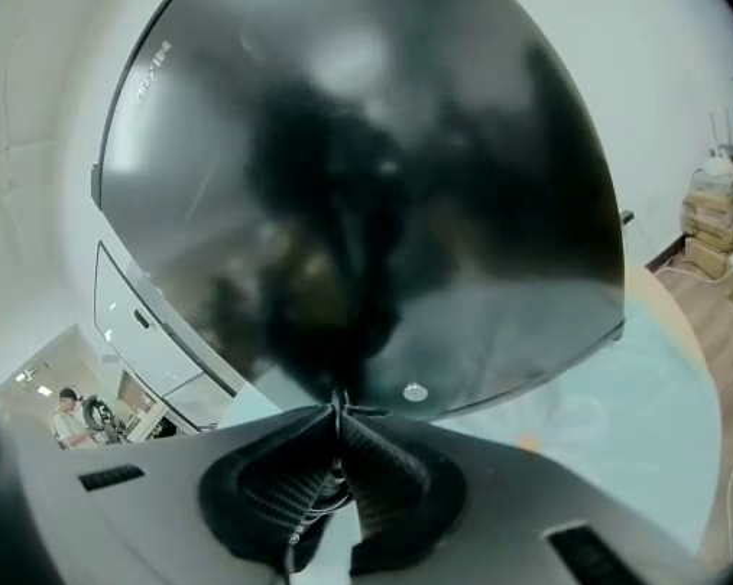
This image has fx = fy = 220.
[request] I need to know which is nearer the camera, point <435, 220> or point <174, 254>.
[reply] point <435, 220>
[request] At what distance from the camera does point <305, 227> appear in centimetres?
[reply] 12
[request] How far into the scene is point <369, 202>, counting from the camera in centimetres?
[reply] 11
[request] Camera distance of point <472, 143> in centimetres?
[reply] 9
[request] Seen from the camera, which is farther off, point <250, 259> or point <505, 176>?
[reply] point <250, 259>
